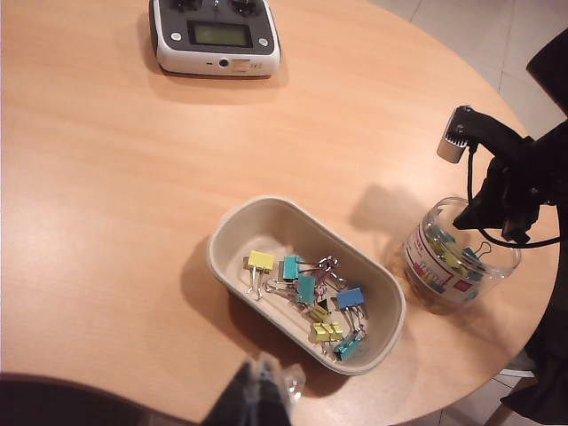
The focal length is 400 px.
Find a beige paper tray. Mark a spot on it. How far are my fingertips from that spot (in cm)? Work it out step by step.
Where the fingertips would meet: pixel (252, 375), depth ≈ 9.5 cm
Beige paper tray: pixel (269, 224), depth ≈ 42.1 cm
Forward = object depth − fingertip depth = 42.1 − 9.5 = 32.6 cm
Right of the fingertips ≈ -1.4 cm
Down from the fingertips ≈ -2.8 cm
Distance = √(forward² + right² + down²) = √(32.6² + (-1.4)² + (-2.8)²) = 32.7 cm
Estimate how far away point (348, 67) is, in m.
0.651
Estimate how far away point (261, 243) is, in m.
0.424
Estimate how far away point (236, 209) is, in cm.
38.4
